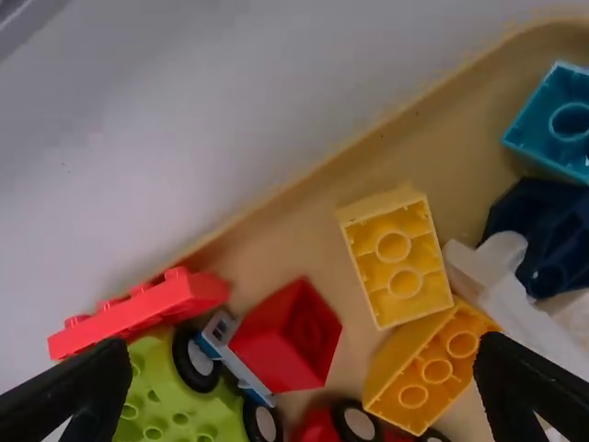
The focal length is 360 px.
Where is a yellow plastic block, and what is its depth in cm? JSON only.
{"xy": [387, 227], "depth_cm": 13.2}
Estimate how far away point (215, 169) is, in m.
0.149
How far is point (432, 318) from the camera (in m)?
0.150
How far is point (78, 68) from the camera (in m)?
0.134
